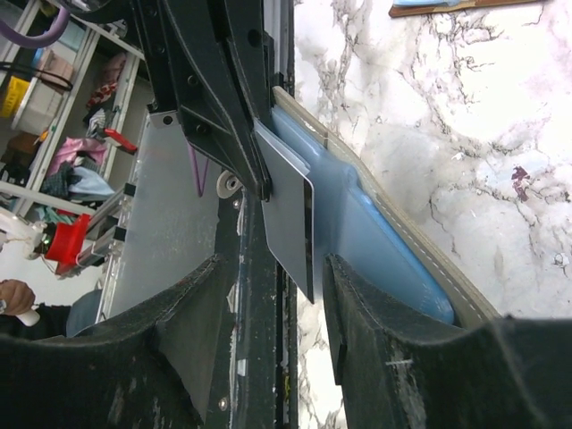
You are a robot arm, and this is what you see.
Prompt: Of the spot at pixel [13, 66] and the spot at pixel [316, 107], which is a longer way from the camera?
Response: spot at pixel [13, 66]

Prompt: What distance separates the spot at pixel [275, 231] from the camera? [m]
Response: 0.199

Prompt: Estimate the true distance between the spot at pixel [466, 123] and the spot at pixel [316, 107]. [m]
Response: 0.191

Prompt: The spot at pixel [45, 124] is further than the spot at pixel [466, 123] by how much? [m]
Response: 1.733

